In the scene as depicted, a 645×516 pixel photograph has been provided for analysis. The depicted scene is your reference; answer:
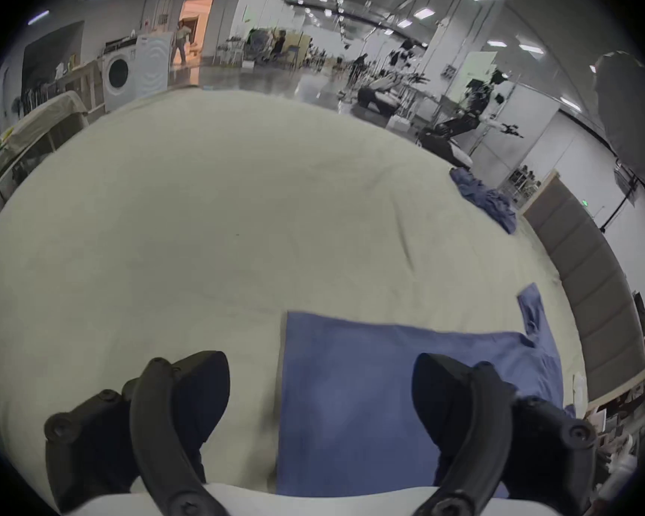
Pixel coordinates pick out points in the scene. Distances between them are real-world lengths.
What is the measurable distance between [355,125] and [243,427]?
754 millimetres

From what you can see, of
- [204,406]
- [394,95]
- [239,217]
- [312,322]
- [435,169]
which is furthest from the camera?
[394,95]

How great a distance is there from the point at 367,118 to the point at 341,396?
131.00 inches

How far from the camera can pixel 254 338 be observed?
157mm

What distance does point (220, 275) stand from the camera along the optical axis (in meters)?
0.181

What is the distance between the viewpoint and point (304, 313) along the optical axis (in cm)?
18.3

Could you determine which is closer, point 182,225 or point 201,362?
point 201,362

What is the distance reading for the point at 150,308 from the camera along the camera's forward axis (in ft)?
0.459

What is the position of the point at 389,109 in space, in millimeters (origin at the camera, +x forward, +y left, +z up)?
(2951, -1140, 2545)

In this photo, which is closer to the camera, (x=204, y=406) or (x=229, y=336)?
(x=204, y=406)

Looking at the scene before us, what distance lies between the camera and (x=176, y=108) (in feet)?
1.271

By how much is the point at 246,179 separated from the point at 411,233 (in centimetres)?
25.8

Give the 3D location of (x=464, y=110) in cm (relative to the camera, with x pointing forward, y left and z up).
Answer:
(169.2, -163.4, 171.3)

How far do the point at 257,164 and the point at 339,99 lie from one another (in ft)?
12.510

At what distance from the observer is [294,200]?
276 millimetres

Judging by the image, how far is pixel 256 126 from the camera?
0.401 m

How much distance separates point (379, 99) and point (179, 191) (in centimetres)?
385.8

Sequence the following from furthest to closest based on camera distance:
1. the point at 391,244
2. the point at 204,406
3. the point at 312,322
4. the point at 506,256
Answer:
the point at 506,256 > the point at 391,244 > the point at 312,322 > the point at 204,406

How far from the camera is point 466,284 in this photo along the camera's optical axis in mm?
286

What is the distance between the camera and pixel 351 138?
501mm

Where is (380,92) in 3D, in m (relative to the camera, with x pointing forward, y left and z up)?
(2.867, -0.997, 2.864)

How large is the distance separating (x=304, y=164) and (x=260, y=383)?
330mm

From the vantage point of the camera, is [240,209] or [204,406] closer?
[204,406]
